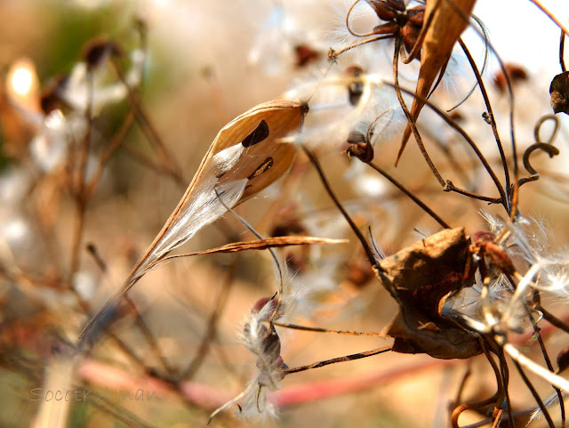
the curled tendril at (540, 147) z-depth (cm) = 14
measured depth of point (258, 317) (cm) = 14
lens-to-open milkweed pod at (226, 178) distance (cm) = 15
point (431, 53) z distance from camera (cm) = 14
range to point (408, 307) (cm) = 13
